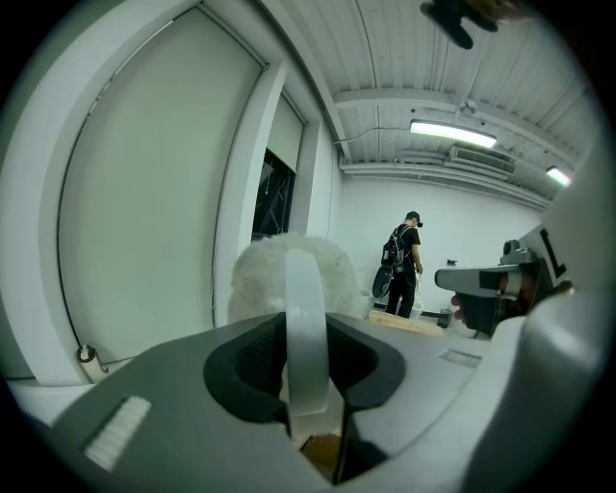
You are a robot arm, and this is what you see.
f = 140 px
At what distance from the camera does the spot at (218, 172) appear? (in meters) 0.739 meters.
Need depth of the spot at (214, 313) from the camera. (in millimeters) 797 millimeters.
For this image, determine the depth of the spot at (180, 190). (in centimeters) 56.2 centimeters.
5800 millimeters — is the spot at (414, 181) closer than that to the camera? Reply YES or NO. YES.
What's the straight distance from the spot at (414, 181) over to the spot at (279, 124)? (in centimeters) 264.8 centimeters.
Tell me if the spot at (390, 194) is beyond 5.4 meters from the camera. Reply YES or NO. NO.
